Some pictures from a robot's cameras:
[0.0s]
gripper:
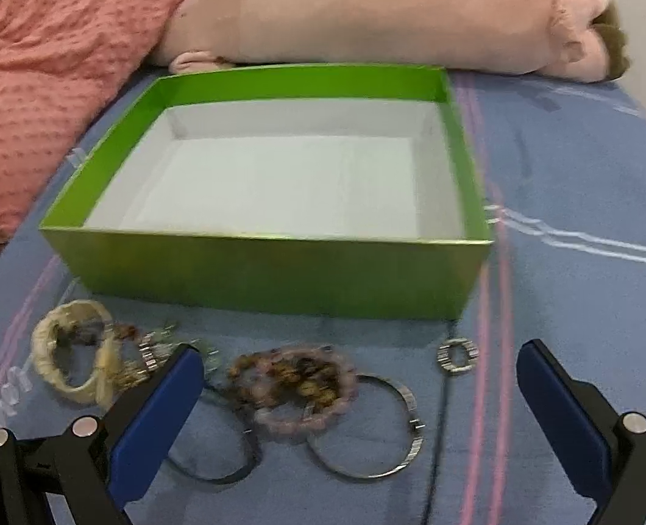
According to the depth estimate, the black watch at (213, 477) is 171 mm from the camera.
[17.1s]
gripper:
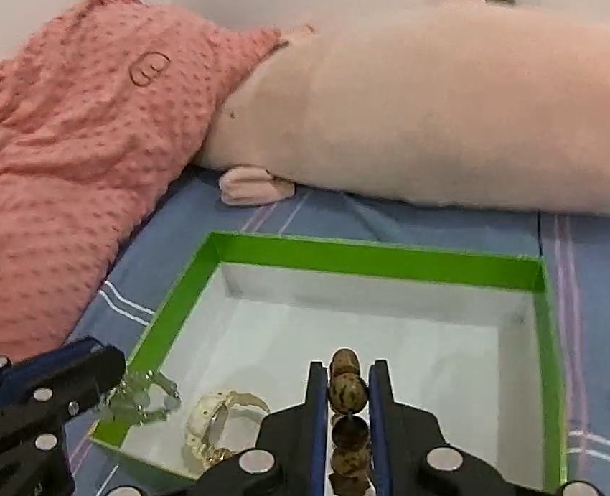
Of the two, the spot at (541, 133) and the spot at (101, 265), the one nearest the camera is the spot at (541, 133).
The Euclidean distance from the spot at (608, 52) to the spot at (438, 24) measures 191 mm.
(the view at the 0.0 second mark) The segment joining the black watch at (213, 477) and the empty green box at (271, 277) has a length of 115 mm.
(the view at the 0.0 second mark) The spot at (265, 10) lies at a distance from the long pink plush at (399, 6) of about 170 mm.
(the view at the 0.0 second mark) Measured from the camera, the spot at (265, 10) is 395 mm away.
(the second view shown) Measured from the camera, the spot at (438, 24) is 434 mm away.
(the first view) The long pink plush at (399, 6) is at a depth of 352 mm.
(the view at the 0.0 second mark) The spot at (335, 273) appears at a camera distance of 191 mm.
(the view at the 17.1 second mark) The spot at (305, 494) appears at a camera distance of 71 mm.
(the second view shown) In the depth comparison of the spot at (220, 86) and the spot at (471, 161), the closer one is the spot at (471, 161).
